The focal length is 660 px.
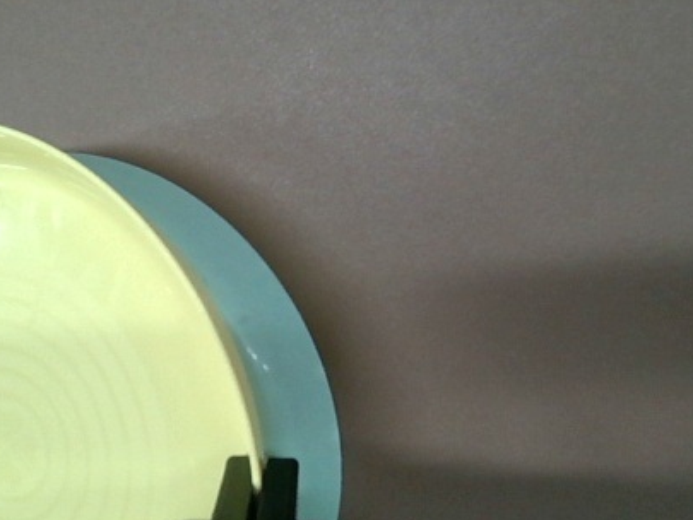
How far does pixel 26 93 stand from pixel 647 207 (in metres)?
0.188

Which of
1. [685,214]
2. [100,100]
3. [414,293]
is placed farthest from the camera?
[100,100]

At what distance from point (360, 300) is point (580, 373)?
60 millimetres

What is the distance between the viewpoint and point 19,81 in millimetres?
210

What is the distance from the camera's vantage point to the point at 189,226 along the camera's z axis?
18.7 centimetres

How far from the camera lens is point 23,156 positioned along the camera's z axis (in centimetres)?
17.9

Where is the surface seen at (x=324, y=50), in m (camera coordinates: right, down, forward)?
(-0.006, -0.057, 0.181)

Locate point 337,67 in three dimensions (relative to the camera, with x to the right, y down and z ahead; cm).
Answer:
(-0.3, -5.2, 18.1)

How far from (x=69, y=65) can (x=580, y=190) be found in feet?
0.514

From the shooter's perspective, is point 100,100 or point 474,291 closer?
point 474,291

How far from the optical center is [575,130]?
0.166m

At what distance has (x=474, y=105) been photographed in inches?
6.76

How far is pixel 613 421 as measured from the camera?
171mm

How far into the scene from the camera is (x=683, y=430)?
6.54 inches

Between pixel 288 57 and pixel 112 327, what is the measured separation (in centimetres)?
9.1

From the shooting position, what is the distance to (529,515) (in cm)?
17.9

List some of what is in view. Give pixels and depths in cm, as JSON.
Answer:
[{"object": "inverted green plate", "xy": [272, 341], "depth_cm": 18.1}]

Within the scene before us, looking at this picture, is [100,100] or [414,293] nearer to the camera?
[414,293]
